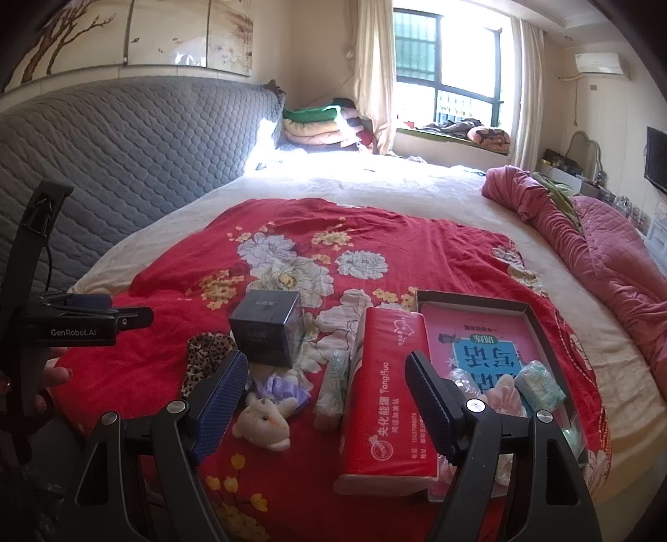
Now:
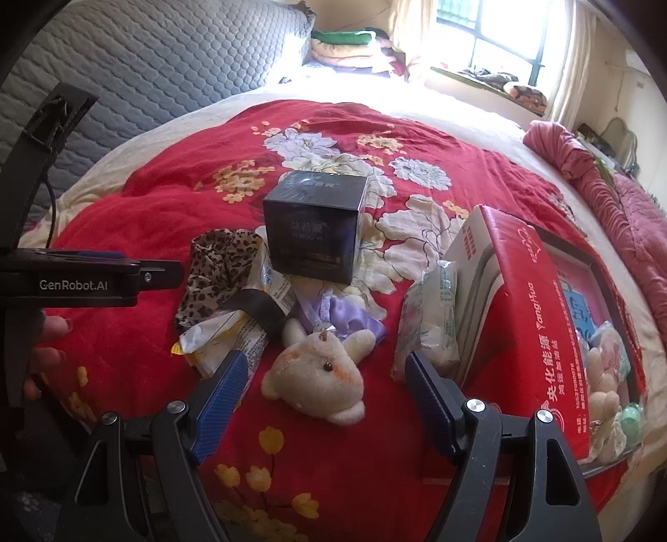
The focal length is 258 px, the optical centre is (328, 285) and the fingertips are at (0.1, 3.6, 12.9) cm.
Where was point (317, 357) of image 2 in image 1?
[259, 413]
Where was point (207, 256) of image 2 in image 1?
[198, 352]
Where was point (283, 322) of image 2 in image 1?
[245, 394]
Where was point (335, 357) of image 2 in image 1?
[269, 413]
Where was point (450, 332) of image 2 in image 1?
[336, 396]
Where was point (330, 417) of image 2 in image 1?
[268, 446]
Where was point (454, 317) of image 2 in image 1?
[340, 387]
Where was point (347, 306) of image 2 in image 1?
[283, 383]
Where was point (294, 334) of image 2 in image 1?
[251, 401]
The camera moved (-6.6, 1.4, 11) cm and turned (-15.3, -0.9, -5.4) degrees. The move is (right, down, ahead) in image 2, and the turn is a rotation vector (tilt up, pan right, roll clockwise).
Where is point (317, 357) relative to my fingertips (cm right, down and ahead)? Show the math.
Match in image 1: (259, 413)
Lens distortion: too large to triangulate
Estimated depth ≈ 13.7 cm
Right of the camera = (x − centre x) × depth / focal length = (317 − 328) × 13.7 / 258 = -0.6 cm
Down from the camera = (y − centre y) × depth / focal length = (357 − 285) × 13.7 / 258 = 3.8 cm
Offset = (right, down, depth) − fingertips = (-0.6, 3.8, 13.7) − (0.1, 3.6, 12.9) = (-0.7, 0.2, 0.8) cm
Would closing now pinch that exact spot? maybe
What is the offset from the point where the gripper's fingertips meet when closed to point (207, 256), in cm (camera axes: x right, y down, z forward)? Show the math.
Match in image 1: (198, 352)
Lens distortion: too large to triangulate
Estimated depth ≈ 20.0 cm
Right of the camera ≈ -10.2 cm
Down from the camera ≈ -2.5 cm
Offset = (right, down, depth) − fingertips = (-10.2, -2.5, 20.0) − (0.1, 3.6, 12.9) = (-10.3, -6.1, 7.1) cm
Would closing now pinch that exact spot? no
